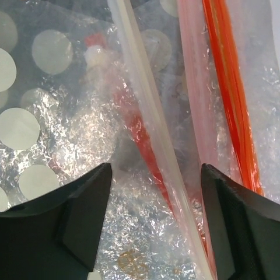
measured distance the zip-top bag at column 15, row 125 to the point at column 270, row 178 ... 18.4 cm
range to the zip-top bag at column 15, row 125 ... 16.6 cm
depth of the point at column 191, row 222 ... 16.6 cm
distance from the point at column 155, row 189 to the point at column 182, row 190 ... 2.1 cm
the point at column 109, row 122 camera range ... 16.9 cm
